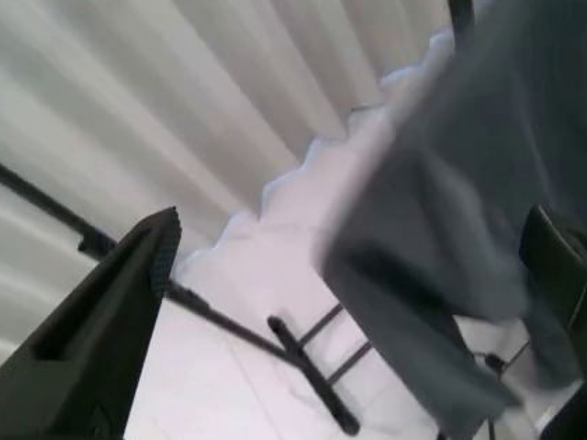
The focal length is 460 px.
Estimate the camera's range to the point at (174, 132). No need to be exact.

1.3 metres.

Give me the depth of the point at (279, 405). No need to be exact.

1.2 metres.

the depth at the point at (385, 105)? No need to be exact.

1.6 metres.

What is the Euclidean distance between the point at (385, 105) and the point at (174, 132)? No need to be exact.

0.7 metres.

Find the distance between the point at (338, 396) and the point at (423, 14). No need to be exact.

1.3 metres.

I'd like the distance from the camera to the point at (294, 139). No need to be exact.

1.6 metres.

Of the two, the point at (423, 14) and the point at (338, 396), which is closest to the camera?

The point at (338, 396).

